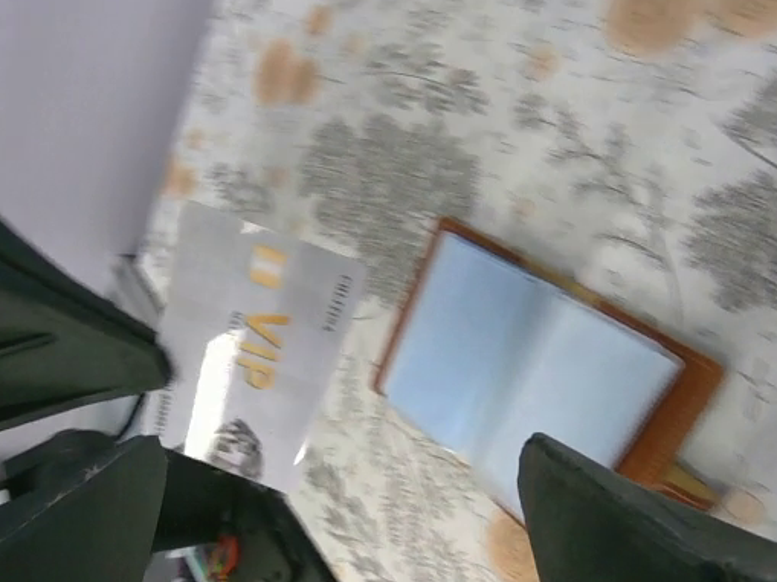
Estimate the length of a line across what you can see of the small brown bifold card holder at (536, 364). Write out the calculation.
Actual span: about 10.0 cm
Opposite edges: (481, 479), (587, 289)
Span in pixels = sqrt((587 - 481)^2 + (479 - 289)^2) = 218 px
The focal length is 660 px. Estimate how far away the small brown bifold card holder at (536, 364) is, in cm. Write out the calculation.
Distance from the camera = focal length * actual span / span in pixels = 660 * 10.0 / 218 = 30.3 cm
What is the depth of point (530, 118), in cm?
30.6
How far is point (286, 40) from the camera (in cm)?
45.9
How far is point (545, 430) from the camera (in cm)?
28.4
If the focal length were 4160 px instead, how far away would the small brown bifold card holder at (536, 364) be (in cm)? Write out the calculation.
Distance from the camera = focal length * actual span / span in pixels = 4160 * 10.0 / 218 = 190.8 cm
